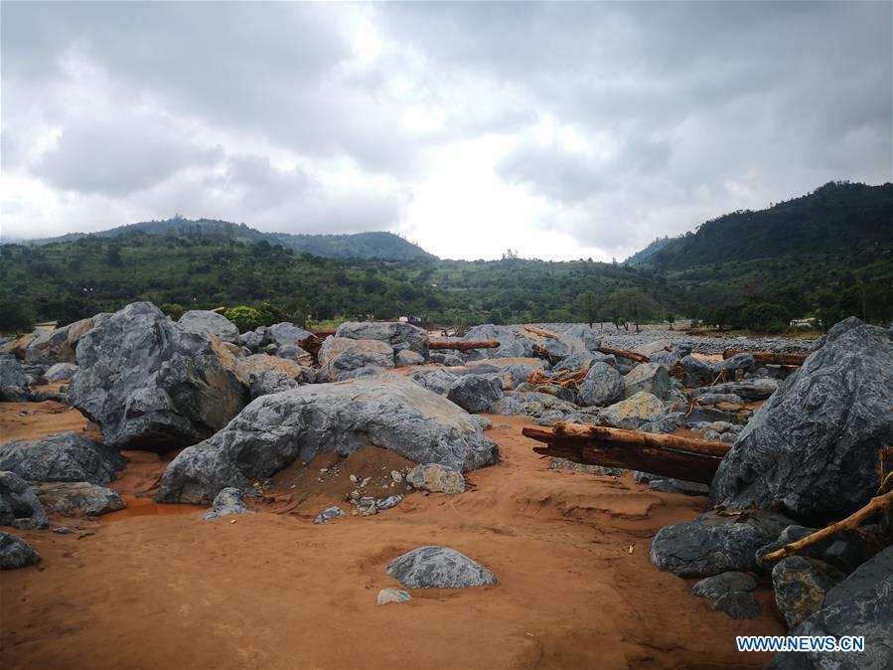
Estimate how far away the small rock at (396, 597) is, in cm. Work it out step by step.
Edges: (376, 598), (410, 594)
Physical span ~ 23.8 cm
Apparent span = sqrt((410 - 376)**2 + (598 - 594)**2) = 34 px
Focal length ~ 500 px
Depth = focal length * physical span / apparent span = 500 * 23.8 / 34 = 350.0 cm
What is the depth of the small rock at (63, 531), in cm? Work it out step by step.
Edges: (49, 530), (76, 530)
Physical span ~ 28.5 cm
Apparent span = 76 - 49 = 27 px
Depth = focal length * physical span / apparent span = 500 * 28.5 / 27 = 527.8 cm
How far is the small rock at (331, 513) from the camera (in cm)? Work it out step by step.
Edges: (313, 522), (344, 510)
Physical span ~ 39.9 cm
Apparent span = sqrt((344 - 313)**2 + (522 - 510)**2) = 33 px
Depth = focal length * physical span / apparent span = 500 * 39.9 / 33 = 604.5 cm
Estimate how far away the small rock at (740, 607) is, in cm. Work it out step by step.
Edges: (713, 605), (761, 605)
Physical span ~ 33.1 cm
Apparent span = 761 - 713 = 48 px
Depth = focal length * physical span / apparent span = 500 * 33.1 / 48 = 344.8 cm
